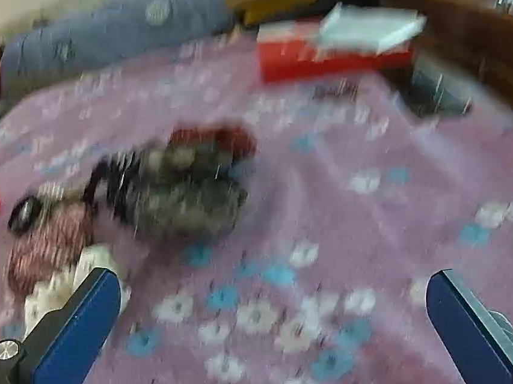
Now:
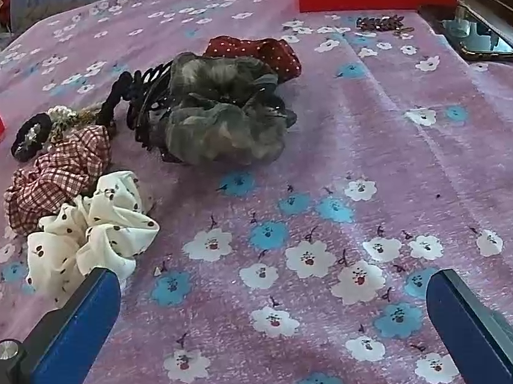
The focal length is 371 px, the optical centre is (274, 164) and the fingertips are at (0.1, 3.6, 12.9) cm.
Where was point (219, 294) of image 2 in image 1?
[181, 347]
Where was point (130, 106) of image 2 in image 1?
[108, 189]
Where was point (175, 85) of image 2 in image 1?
[144, 171]
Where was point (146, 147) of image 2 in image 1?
[122, 225]
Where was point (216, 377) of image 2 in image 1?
out of view
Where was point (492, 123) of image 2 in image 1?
[434, 180]
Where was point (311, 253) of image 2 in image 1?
[257, 312]
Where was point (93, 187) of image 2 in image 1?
[77, 257]
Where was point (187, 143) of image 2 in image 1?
[152, 223]
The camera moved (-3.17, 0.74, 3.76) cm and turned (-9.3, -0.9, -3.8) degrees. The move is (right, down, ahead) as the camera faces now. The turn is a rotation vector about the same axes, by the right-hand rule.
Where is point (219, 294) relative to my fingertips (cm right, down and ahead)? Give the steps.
In image 1: (181, 347)
Lens distortion: too large to triangulate
Depth by eye ~ 17.7 cm
Right of the camera ~ -2.7 cm
Down from the camera ~ 6.5 cm
Offset = (right, down, depth) - fingertips = (-2.7, 6.5, 17.7) - (0.1, 3.6, 12.9) = (-2.8, 2.9, 4.8) cm
Between the fingers? no
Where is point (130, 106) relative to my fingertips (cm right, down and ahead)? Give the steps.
In image 1: (108, 189)
Lens distortion: too large to triangulate
Depth by eye ~ 28.5 cm
Right of the camera ~ -11.7 cm
Down from the camera ~ -4.8 cm
Offset = (right, down, depth) - fingertips = (-11.7, -4.8, 28.5) - (0.1, 3.6, 12.9) = (-11.8, -8.4, 15.6) cm
Between the fingers? no
